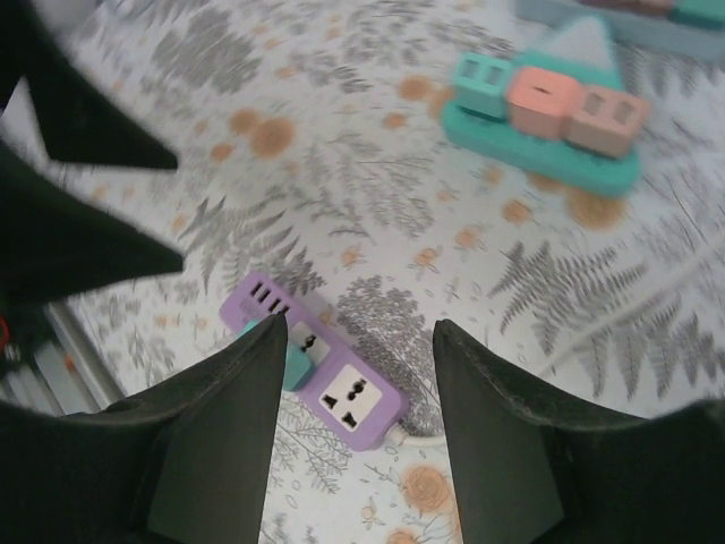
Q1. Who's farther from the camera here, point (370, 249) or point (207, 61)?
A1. Point (207, 61).

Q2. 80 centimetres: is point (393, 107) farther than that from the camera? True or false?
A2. False.

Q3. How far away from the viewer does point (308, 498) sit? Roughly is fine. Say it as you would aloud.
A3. Thirty-two centimetres.

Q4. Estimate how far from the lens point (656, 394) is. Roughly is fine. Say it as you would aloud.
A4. Twenty-eight centimetres.

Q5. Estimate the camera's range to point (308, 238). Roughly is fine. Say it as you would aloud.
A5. Thirty-nine centimetres.

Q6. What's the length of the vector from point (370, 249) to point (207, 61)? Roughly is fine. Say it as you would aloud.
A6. Thirty-one centimetres.

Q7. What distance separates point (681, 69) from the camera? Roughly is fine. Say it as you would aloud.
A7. Thirty-five centimetres.

